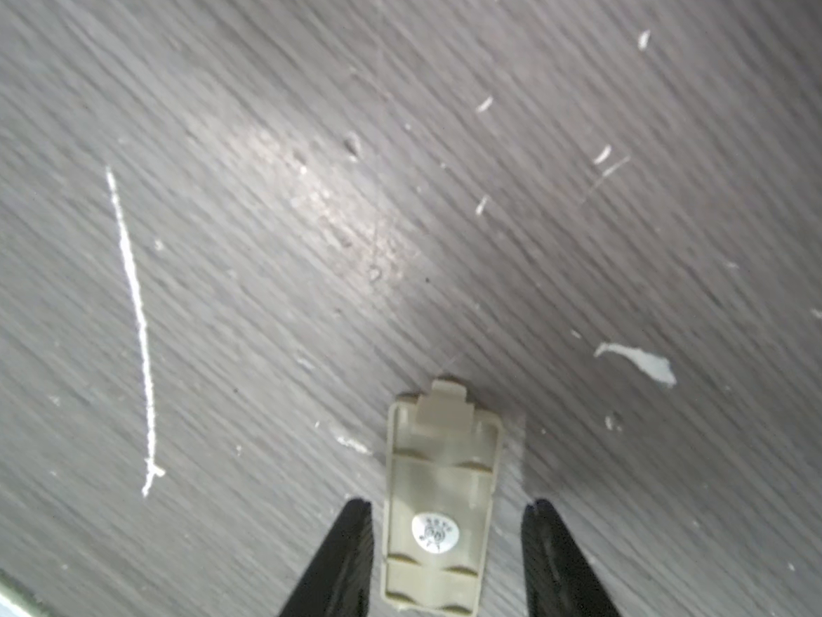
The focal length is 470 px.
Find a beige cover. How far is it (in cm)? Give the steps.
Location: (441, 468)
Opposite edges: (385, 493), (494, 503)
Span in pixels = √((494 − 385)² + (503 − 493)²) = 109 px
Actual span ≈ 2.4 cm
Depth = focal length × actual span ÷ span in pixels = 470 × 2.4 ÷ 109 = 10.3 cm
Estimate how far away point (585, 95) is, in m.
0.077
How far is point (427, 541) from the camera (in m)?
0.109
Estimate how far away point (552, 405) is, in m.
0.096
